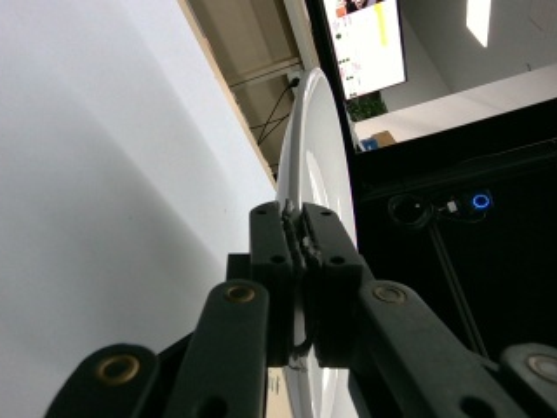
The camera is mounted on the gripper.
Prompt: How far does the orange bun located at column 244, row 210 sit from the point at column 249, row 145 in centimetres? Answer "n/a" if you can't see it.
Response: n/a

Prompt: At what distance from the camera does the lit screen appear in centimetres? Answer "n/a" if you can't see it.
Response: Relative to the camera, the lit screen sits at a depth of 170.0 centimetres.

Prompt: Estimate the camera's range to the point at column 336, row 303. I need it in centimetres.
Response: Relative to the camera, the point at column 336, row 303 sits at a depth of 8.3 centimetres.

